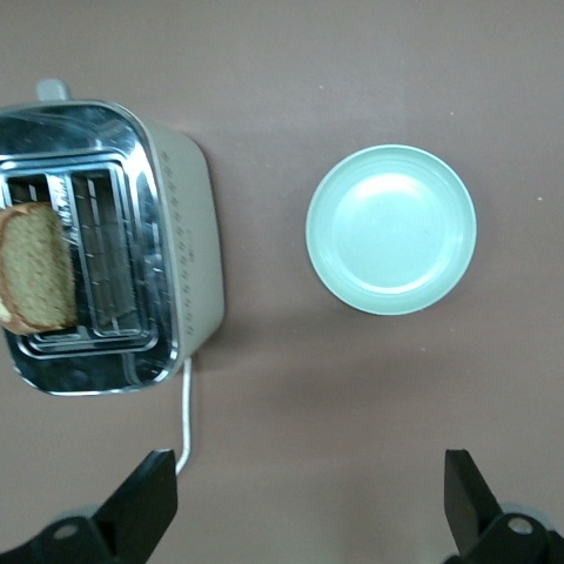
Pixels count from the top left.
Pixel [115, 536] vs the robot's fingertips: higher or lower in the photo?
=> lower
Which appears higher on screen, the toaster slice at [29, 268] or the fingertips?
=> the toaster slice at [29, 268]
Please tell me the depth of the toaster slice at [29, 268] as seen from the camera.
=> 36.4 centimeters
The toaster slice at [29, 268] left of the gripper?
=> yes
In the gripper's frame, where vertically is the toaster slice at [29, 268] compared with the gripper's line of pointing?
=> 5.9 centimeters up
